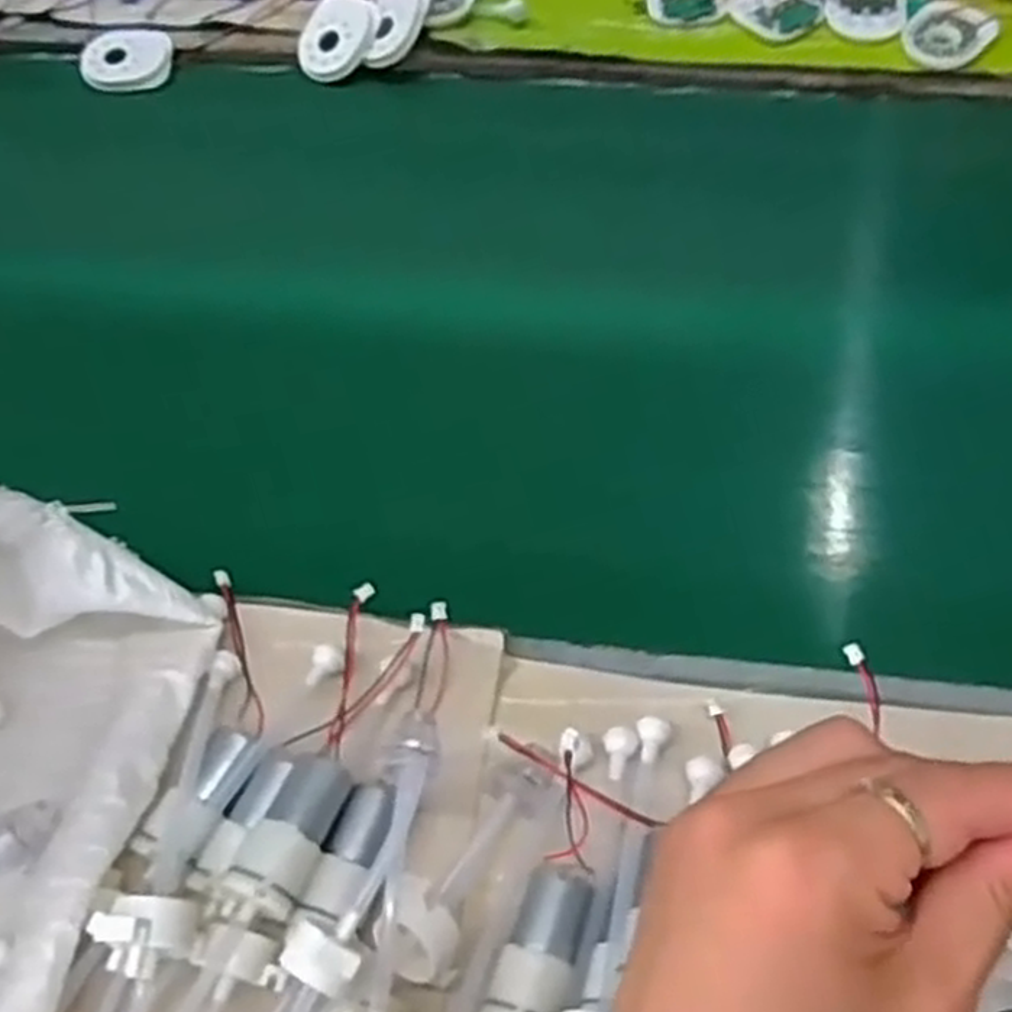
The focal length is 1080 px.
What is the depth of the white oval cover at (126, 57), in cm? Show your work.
Endpoints: (78, 61), (173, 61)
Actual size ≈ 6.1 cm
Apparent size = 173 - 78 = 95 px
Depth = focal length × actual size / apparent size = 1080 × 6.1 / 95 = 69.3 cm
